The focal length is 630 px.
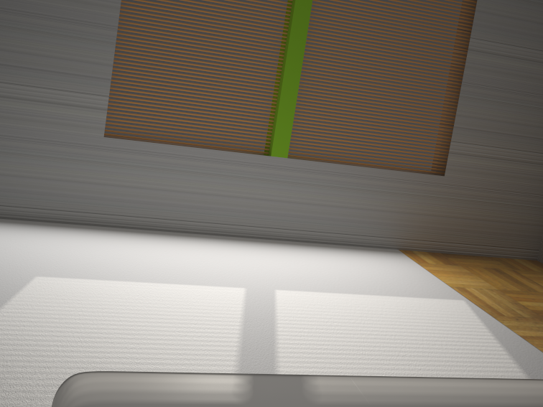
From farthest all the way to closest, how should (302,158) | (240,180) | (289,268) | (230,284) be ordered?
(302,158) → (240,180) → (289,268) → (230,284)

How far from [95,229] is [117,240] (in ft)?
0.91

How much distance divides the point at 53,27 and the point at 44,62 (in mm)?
247

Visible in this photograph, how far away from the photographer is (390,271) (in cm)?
477

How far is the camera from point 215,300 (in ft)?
12.1

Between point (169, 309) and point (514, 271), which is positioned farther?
point (514, 271)

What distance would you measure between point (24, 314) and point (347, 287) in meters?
2.04

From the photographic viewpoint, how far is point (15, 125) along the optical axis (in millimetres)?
4384

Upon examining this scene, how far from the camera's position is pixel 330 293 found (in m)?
4.10

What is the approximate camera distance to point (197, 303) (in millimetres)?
3593

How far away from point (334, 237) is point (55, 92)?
2.44 metres

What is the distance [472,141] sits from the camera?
17.6 ft

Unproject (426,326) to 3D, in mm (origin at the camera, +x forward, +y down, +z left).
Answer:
(3821, 710, -904)

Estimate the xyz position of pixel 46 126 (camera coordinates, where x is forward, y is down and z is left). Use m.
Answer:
(4.44, -0.54, 1.59)

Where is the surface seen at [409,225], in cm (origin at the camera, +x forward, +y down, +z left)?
(539, 18, -115)

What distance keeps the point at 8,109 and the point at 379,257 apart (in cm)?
298

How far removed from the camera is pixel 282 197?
198 inches

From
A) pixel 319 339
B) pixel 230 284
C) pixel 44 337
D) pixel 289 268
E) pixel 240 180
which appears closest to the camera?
pixel 44 337

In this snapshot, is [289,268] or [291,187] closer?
[289,268]

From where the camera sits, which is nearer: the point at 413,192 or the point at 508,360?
the point at 508,360

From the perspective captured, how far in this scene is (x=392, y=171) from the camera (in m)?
5.23

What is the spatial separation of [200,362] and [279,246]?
2.08 metres

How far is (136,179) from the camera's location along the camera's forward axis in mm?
4700
